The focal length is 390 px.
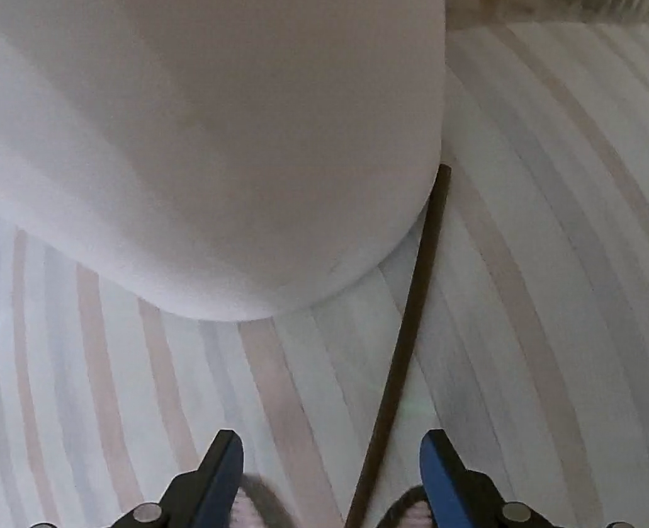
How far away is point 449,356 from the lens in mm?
126

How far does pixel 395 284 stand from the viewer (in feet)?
0.45

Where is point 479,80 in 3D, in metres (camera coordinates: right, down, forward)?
(0.074, -0.094, 0.164)

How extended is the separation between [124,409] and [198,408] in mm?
38

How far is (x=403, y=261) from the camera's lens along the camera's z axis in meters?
0.14

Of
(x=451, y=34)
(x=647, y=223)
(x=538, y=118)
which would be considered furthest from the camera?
(x=451, y=34)

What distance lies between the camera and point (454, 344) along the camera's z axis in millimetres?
128

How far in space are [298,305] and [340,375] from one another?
1.14 inches

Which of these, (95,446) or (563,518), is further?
(95,446)

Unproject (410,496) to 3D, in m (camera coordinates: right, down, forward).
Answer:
(0.030, 0.079, 0.113)

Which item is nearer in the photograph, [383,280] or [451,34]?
[383,280]

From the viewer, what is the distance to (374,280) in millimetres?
139

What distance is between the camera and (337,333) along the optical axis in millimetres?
135

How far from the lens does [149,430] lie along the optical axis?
13.6 cm

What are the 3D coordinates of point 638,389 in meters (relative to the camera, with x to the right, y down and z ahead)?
(0.124, 0.042, 0.108)

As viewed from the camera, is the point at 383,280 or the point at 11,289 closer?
the point at 383,280

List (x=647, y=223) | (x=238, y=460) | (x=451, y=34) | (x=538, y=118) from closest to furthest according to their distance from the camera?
(x=238, y=460) < (x=647, y=223) < (x=538, y=118) < (x=451, y=34)

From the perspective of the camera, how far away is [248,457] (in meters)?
0.13

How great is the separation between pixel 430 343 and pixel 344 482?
5.8cm

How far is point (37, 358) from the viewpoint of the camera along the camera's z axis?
0.521 feet

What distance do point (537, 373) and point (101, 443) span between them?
0.600 ft

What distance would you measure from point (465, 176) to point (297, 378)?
0.10 meters

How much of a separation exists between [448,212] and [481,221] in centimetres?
1.4
